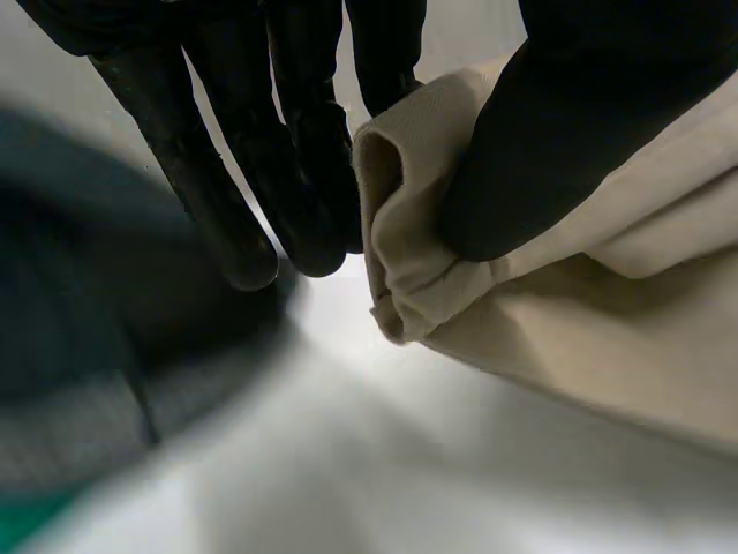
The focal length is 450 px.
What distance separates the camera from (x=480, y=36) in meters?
0.871

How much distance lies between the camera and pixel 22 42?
0.539 m

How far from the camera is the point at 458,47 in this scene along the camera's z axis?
0.853 m

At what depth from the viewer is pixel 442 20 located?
0.817m

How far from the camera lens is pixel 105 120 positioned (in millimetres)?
604

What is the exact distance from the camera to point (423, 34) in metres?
0.808

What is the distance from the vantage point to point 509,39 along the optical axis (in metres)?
0.909

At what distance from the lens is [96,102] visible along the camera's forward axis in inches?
23.32

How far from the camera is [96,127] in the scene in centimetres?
60.1
